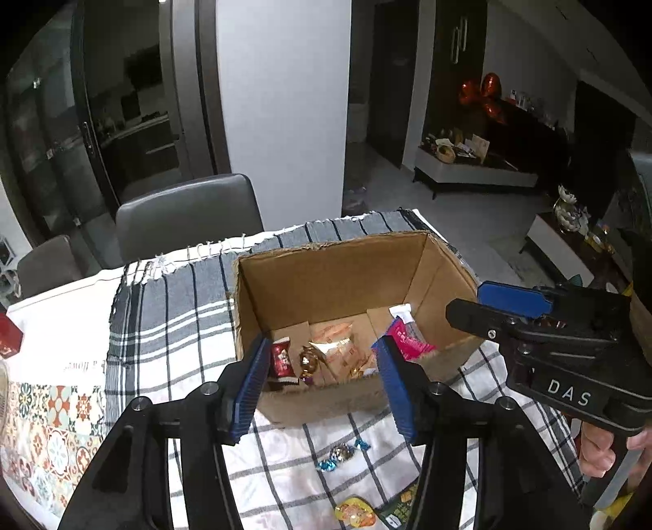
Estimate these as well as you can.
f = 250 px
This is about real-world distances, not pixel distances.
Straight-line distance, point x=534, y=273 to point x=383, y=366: 2.1 m.
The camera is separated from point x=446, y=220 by 1.9 m.
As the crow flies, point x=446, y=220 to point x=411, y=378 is 2.1 m.
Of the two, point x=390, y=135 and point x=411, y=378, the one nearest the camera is point x=411, y=378.
